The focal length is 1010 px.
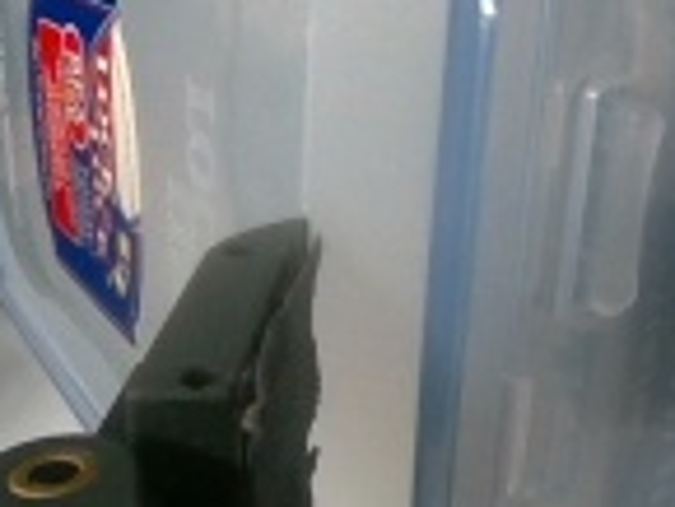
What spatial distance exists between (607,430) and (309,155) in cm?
4.2

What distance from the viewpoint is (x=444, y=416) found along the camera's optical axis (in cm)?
8.8

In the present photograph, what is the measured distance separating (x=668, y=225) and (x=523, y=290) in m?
0.02

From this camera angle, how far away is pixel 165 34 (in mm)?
152

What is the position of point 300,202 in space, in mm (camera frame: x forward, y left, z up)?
(114, 4, 6)

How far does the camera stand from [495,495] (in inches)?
3.56

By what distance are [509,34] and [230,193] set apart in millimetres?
69

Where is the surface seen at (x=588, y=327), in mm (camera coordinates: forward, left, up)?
(88, -22, -7)

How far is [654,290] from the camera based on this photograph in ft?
0.30

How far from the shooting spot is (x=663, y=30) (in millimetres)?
82

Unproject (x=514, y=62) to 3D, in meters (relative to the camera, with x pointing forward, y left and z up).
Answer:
(0.078, -0.014, 0.015)

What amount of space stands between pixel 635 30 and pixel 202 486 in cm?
4.9

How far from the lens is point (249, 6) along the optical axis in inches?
4.63

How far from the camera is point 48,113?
0.21 m

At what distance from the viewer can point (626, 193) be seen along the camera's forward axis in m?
0.08

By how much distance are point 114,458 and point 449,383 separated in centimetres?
3.0

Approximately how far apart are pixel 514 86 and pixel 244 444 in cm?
3.4

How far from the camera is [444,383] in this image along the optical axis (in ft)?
0.29
